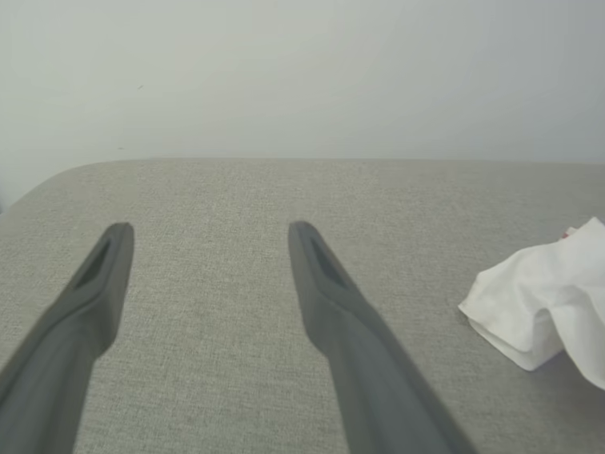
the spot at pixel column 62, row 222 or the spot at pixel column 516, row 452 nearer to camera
the spot at pixel column 516, row 452
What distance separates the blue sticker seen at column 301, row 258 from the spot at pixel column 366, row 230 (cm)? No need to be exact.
no blue sticker in this image
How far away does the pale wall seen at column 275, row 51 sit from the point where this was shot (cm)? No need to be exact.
57 cm
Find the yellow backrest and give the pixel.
no yellow backrest in view
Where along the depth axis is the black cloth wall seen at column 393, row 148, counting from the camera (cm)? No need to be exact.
can't see any black cloth wall
